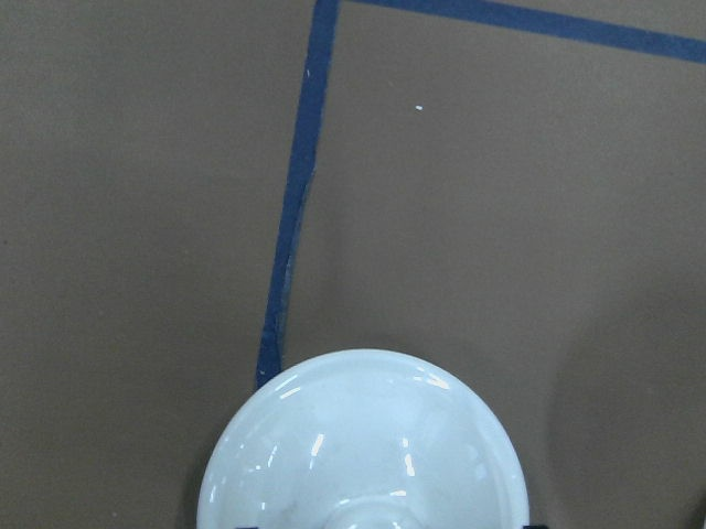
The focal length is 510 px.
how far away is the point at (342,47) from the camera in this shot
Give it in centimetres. 20.0 centimetres
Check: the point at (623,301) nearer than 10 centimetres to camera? No
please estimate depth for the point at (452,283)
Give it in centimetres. 19.4 centimetres
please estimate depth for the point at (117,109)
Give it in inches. 7.6 inches
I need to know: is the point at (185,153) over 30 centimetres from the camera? No
